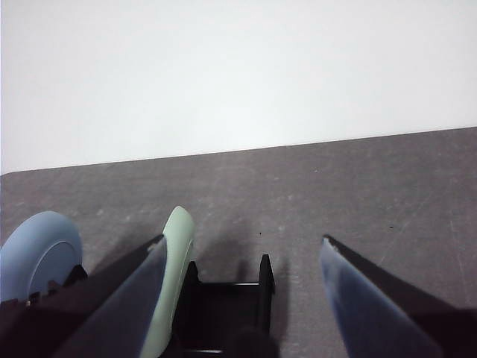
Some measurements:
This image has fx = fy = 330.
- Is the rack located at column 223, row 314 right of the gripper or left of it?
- Left
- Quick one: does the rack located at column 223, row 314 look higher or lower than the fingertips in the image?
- Lower
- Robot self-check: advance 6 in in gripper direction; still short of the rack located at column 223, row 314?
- Yes
